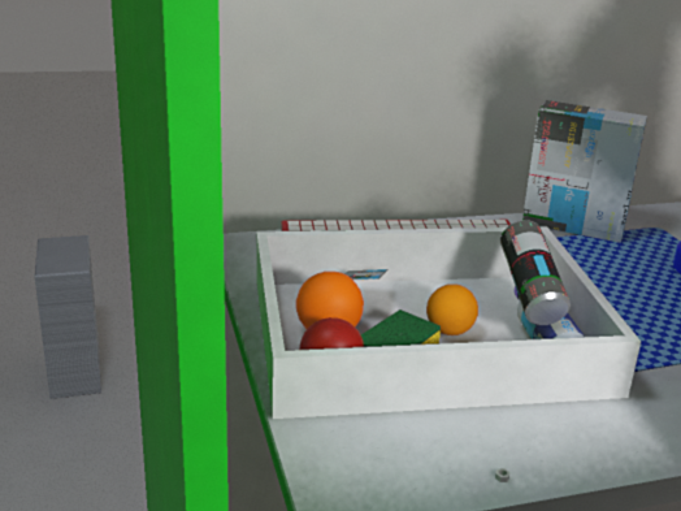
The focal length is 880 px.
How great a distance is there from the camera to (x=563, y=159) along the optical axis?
1.338 metres

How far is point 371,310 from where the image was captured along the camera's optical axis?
113.2 cm

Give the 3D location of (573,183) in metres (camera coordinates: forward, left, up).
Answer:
(1.347, -0.360, 0.110)

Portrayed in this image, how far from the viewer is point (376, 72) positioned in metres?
1.504

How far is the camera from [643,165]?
1733 mm

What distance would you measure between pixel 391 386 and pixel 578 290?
30.1 cm

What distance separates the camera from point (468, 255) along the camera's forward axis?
1.204 m

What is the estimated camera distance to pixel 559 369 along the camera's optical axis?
0.952 m

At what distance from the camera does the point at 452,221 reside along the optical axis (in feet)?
4.460

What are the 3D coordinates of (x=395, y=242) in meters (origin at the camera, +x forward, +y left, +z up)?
(1.179, -0.074, 0.017)

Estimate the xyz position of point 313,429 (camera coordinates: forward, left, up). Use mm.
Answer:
(916, 28, -180)

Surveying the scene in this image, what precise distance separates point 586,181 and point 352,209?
17.67 inches

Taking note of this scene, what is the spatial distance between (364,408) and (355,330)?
8.6 cm

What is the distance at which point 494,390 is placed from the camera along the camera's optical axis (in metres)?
0.952

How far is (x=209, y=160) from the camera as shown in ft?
1.157
